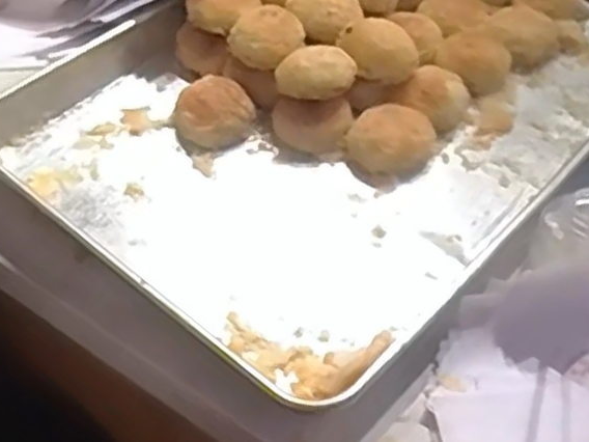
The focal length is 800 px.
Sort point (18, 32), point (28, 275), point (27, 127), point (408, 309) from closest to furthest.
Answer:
point (408, 309) < point (28, 275) < point (27, 127) < point (18, 32)

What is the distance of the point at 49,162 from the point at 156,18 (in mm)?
174

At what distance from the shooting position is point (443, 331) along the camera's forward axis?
55.3cm

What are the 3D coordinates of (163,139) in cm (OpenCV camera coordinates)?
(-11.5, -7.1, 69.9)

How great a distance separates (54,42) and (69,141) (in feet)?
0.495

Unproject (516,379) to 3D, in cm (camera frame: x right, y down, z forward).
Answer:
(15.0, 10.7, 54.0)

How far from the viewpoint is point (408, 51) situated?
0.685m

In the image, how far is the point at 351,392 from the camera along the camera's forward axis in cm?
48.5

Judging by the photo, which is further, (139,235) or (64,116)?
(64,116)

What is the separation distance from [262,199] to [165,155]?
3.88 inches

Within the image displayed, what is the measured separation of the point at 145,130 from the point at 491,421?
0.383 meters

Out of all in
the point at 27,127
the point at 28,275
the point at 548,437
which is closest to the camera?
the point at 548,437

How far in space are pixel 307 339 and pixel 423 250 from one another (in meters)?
0.121

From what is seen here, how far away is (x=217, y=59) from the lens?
0.740 meters

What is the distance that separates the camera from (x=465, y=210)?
25.15 inches

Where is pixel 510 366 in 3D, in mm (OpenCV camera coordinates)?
(147, 99, 544)

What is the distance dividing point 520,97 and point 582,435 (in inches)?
12.90

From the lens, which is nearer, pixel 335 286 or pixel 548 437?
pixel 548 437

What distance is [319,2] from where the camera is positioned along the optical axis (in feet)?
2.330

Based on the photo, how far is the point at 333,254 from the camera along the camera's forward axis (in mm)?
610

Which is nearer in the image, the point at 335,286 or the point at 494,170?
the point at 335,286

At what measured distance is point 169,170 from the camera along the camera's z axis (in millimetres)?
673

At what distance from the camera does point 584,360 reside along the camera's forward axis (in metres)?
0.551
